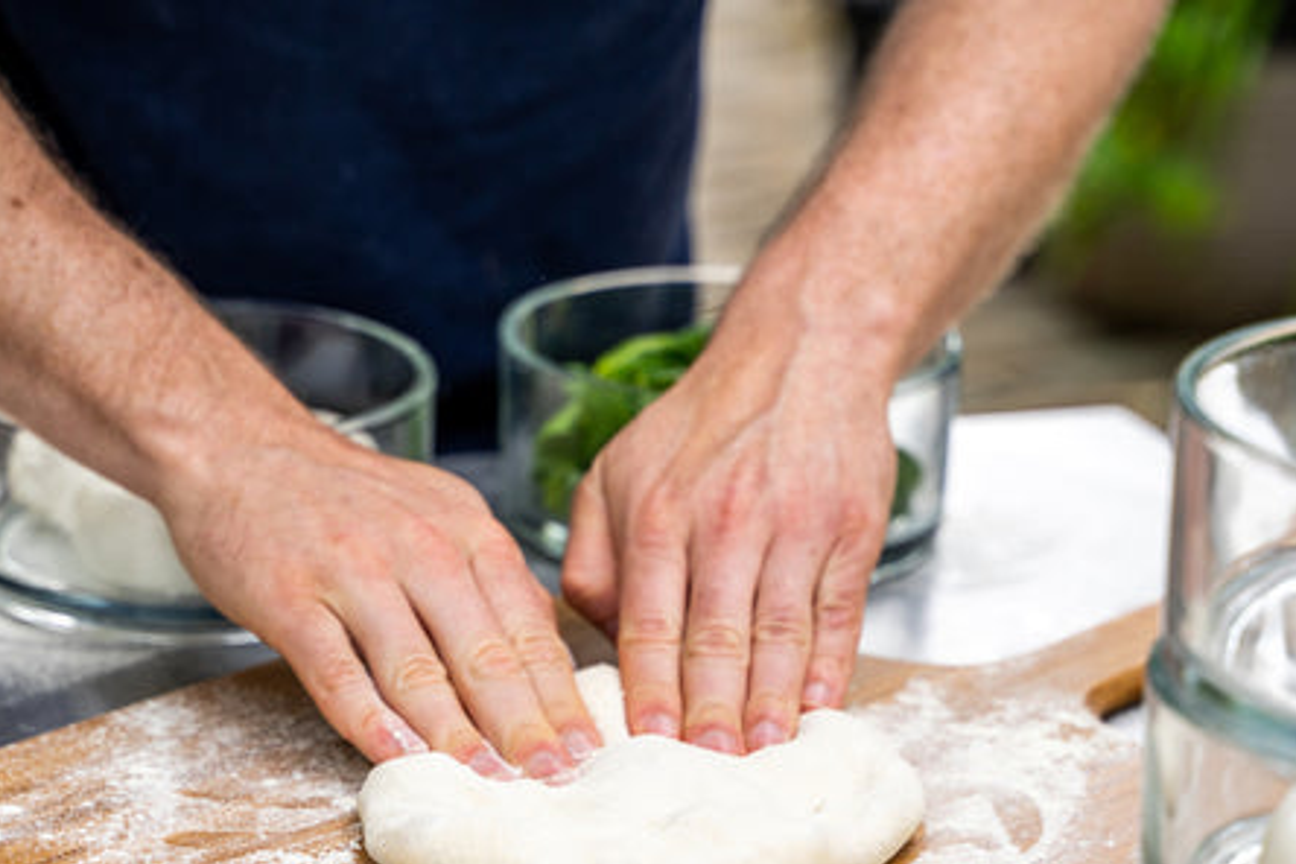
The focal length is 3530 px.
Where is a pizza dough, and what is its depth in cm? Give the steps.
Pixel: (652, 824)
Edge pixels: (366, 842), (920, 812)
Size in pixels = sqrt((920 - 366)**2 + (842 - 812)**2) = 555 px
Actual size ~ 19.1 cm
Distance from the camera = focal length * actual size / size in pixels = 3530 * 19.1 / 555 = 121.5 cm
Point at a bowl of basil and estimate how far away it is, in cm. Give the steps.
Pixel: (643, 360)
Edge pixels: (503, 372), (947, 436)
Size in pixels = sqrt((947 - 503)**2 + (436 - 372)**2) = 449 px
Actual size ~ 19.1 cm
Distance from the camera = focal length * actual size / size in pixels = 3530 * 19.1 / 449 = 150.2 cm
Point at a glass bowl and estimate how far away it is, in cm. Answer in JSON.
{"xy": [112, 529], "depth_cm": 141.1}
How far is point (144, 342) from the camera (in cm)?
134.5
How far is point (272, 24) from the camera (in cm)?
152.0
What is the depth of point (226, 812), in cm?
127.4
